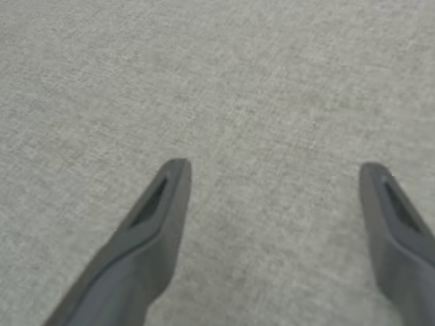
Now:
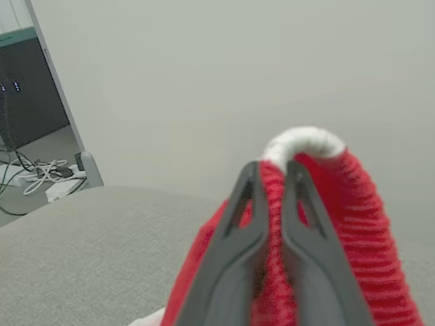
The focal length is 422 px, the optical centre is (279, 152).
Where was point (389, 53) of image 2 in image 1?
out of view
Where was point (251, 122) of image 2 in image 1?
out of view
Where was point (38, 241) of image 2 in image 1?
out of view
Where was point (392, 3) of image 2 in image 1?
out of view
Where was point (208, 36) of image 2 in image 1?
out of view
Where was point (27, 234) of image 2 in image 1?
out of view
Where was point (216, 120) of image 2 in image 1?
out of view
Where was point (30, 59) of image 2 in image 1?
out of view
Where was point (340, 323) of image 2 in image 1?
on the gripper
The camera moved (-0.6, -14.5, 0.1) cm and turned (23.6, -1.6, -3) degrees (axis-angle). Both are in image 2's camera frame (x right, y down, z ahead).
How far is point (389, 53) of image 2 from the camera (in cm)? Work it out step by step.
Same point in image 1: out of view, so can't triangulate
Estimated depth ≈ 56.9 cm
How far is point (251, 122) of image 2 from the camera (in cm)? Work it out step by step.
Same point in image 1: out of view, so can't triangulate
Estimated depth ≈ 74.6 cm
